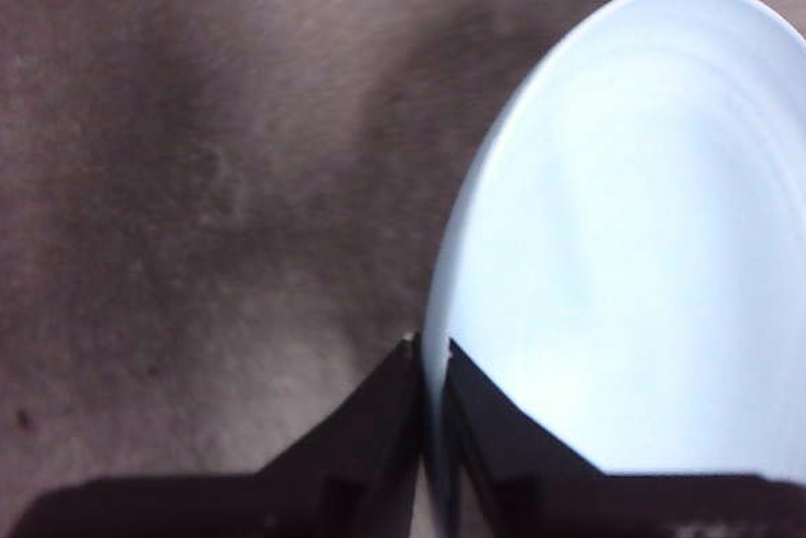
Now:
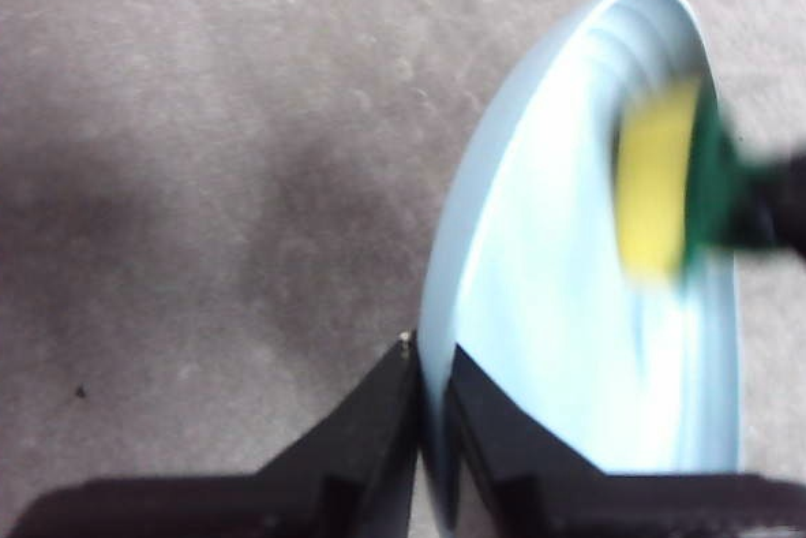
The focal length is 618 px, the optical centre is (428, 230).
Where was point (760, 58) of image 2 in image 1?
out of view
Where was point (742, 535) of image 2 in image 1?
on the gripper
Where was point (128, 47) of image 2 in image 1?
out of view
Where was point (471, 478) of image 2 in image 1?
on the gripper
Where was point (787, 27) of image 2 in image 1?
out of view
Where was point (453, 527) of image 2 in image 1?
on the gripper
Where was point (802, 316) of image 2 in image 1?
out of view
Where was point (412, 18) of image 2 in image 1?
out of view
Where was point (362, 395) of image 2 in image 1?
on the gripper
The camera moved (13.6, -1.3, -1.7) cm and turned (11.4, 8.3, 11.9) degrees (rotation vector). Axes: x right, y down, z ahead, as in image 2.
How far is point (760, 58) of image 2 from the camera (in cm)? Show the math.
Same point in image 1: out of view, so can't triangulate
Estimated depth ≈ 57.3 cm
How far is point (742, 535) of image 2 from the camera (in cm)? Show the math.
Same point in image 1: it moves with the camera, so can't triangulate
Estimated depth ≈ 5.2 cm
